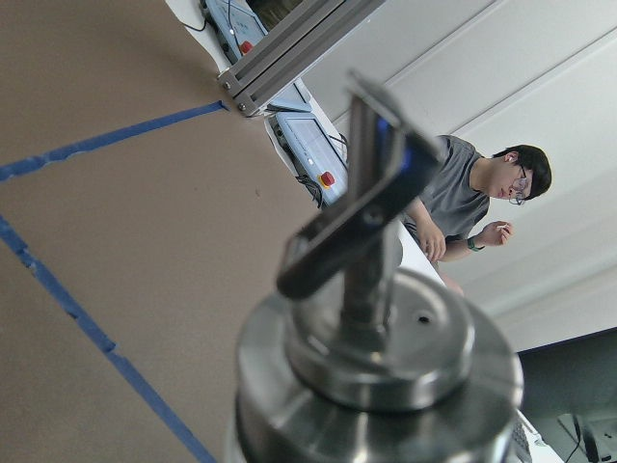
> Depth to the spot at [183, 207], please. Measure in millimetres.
Roughly 408 millimetres.
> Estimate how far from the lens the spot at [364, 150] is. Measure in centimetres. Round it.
It's about 12 centimetres away.
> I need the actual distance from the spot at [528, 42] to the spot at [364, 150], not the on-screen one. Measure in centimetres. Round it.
Looks like 239 centimetres.
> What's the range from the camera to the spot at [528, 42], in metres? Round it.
Around 2.10 metres.
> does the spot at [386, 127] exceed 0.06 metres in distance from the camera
Yes.
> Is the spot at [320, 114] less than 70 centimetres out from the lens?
No.
